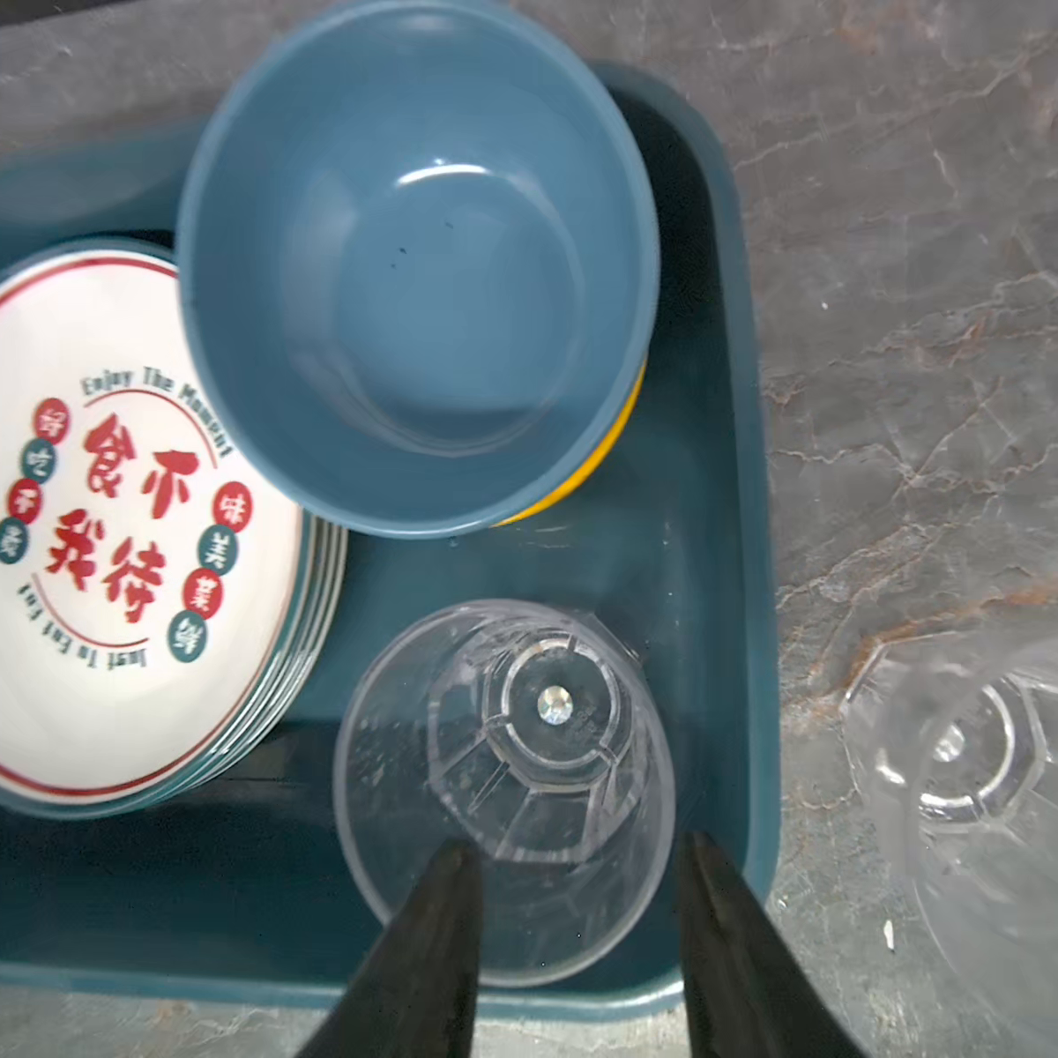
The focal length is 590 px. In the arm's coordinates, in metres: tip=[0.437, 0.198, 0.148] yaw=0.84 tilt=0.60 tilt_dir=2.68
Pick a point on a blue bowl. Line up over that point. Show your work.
Blue bowl: pixel (420, 226)
Going straight down, the gripper lands at: (631, 703)
Gap right in the picture ~ -0.054 m
Gap up in the picture ~ 0.140 m
Picture right, in the arm's axes = (cos(yaw), sin(yaw)) = (cos(0.84), sin(0.84)) = (0.667, 0.745)
Picture up, in the arm's axes = (-sin(yaw), cos(yaw)) = (-0.745, 0.667)
Move = gap right * picture right + gap up * picture up = -0.054 * (0.667, 0.745) + 0.140 * (-0.745, 0.667) = (-0.140, 0.053) m
Target = tip + move = (0.437, 0.198) + (-0.140, 0.053) = (0.297, 0.251) m
Length of the move = sqrt((-0.140)**2 + 0.053**2) = 0.150 m
Lined up already (within 0.02 m)? 0.150 >= 0.02, so no
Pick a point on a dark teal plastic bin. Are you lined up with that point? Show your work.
Dark teal plastic bin: pixel (197, 897)
Going straight down, the gripper lands at: (631, 703)
Gap right in the picture ~ -0.149 m
Gap up in the picture ~ -0.058 m
Picture right, in the arm's axes = (cos(yaw), sin(yaw)) = (cos(0.84), sin(0.84)) = (0.667, 0.745)
Picture up, in the arm's axes = (-sin(yaw), cos(yaw)) = (-0.745, 0.667)
Move = gap right * picture right + gap up * picture up = -0.149 * (0.667, 0.745) + (-0.058) * (-0.745, 0.667) = (-0.056, -0.150) m
Target = tip + move = (0.437, 0.198) + (-0.056, -0.150) = (0.381, 0.048) m
Length of the move = sqrt((-0.056)**2 + (-0.150)**2) = 0.160 m
Lined up (within 0.02 m)? 0.160 >= 0.02, so no
